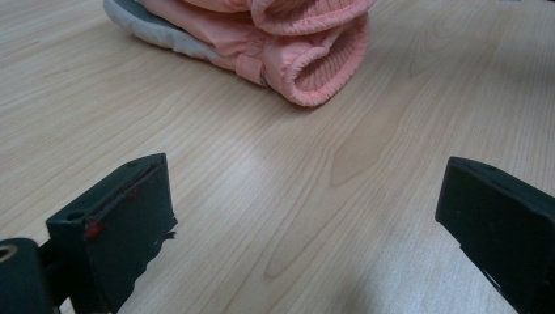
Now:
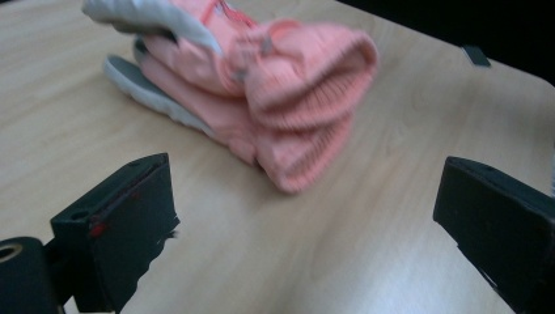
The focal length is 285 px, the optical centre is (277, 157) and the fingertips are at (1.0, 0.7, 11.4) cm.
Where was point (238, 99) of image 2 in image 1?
[244, 14]
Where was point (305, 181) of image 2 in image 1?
[320, 96]
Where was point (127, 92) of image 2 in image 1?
[129, 26]
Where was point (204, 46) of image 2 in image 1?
out of view
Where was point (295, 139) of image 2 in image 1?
[304, 45]
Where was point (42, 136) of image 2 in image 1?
[43, 72]
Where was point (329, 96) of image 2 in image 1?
out of view
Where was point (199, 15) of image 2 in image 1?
out of view
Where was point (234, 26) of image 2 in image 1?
out of view
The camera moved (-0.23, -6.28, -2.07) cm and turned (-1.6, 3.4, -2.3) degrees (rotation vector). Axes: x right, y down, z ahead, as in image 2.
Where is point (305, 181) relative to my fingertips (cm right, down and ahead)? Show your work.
Match in image 1: (320, 96)
Lens distortion: small
Without the rotation = (320, 96) rotated by (1.6, -3.4, 2.3) degrees = (306, 90)
Shift in y = 90 - 181 = -91 px
Pixels from centre = 90 - 157 = -67 px
Depth = (focal length · move down - pixels from centre · move ahead) / shift = (285 · (-6.28) - (-67) · (-2.07)) / (-91) = (-1789.8 - 138.69) / (-91) = -1928.49 / (-91) = 21.2 cm
Right of the camera = (x - centre x) · depth / focal length = (305 - 277) · 21.2 / 285 = 2.1 cm
Down from the camera = (y - centre y) · depth / focal length = (181 - 157) · 21.2 / 285 = 1.8 cm
Offset = (right, down, depth) - fingertips = (2.1, 1.8, 21.2) - (1.0, 0.7, 11.4) = (1.1, 1.1, 9.8) cm
Between the fingers? no
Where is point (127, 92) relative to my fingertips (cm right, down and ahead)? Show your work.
Match in image 1: (129, 26)
Lens distortion: small
Without the rotation = (129, 26) rotated by (1.6, -3.4, 2.3) degrees = (110, 5)
Shift in y = 5 - 92 = -87 px
Pixels from centre = 5 - 157 = -152 px
Depth = (focal length · move down - pixels from centre · move ahead) / shift = (285 · (-6.28) - (-152) · (-2.07)) / (-87) = (-1789.8 - 314.64) / (-87) = -2104.44 / (-87) = 24.2 cm
Right of the camera ≈ -12.9 cm
Down from the camera ≈ -5.6 cm
Offset = (right, down, depth) - fingertips = (-12.9, -5.6, 24.2) - (1.0, 0.7, 11.4) = (-13.9, -6.3, 12.8) cm
Between the fingers? no
